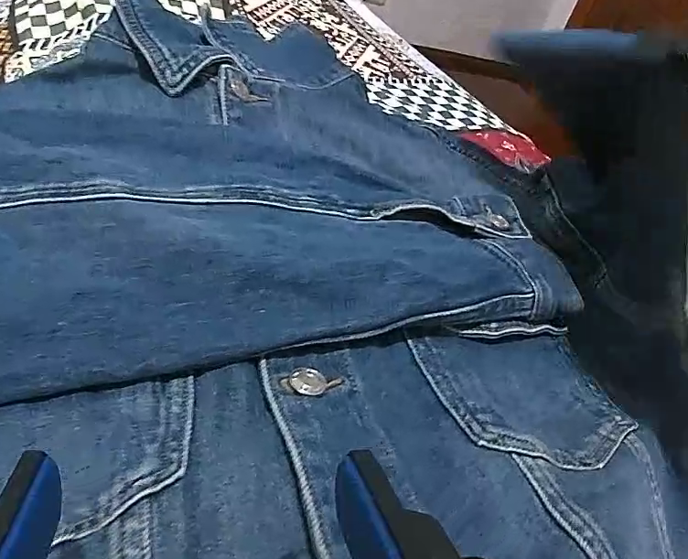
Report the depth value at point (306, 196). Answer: 0.308 metres.
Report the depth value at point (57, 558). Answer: 0.139 metres.
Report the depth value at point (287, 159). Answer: 0.324 metres.
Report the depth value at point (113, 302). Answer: 0.218 metres.
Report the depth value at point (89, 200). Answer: 0.247 metres.
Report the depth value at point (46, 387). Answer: 0.189 metres.
